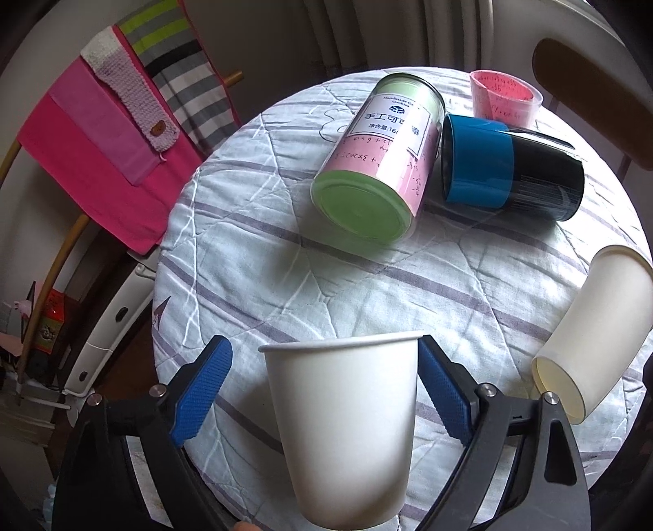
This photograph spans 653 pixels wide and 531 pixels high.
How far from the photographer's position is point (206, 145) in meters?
0.788

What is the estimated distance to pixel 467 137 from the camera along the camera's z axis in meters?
0.119

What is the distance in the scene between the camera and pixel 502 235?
14.5 centimetres

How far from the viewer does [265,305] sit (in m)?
0.170

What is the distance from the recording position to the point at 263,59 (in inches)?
34.49

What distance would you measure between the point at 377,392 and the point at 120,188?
0.994m

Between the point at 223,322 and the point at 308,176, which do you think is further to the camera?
the point at 308,176

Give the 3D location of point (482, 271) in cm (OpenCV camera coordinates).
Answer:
(10.6, 0.1, 14.1)

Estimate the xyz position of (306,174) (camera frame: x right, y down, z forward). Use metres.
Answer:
(-0.013, -0.085, 0.215)

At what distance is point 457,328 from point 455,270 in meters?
0.038

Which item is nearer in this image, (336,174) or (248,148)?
(336,174)

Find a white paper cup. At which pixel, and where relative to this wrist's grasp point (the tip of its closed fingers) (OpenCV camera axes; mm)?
(347, 433), offset (10, 24, -54)

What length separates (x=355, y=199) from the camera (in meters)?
0.134

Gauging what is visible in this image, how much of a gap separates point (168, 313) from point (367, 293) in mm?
169

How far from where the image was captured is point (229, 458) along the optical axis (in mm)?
127

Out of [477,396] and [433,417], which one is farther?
[433,417]

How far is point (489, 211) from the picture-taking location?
0.155 meters

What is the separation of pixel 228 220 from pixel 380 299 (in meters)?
0.150
